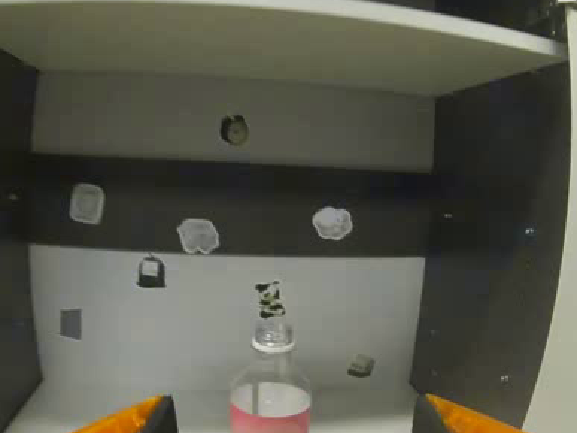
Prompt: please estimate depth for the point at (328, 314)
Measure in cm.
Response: 57.3 centimetres

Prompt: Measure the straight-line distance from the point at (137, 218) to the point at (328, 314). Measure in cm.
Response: 26.2 centimetres

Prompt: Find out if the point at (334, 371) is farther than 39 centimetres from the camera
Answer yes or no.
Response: yes

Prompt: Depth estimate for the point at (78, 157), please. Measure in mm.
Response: 506 millimetres

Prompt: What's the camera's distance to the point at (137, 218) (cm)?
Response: 52.6 centimetres

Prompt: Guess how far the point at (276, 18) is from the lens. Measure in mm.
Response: 304 millimetres

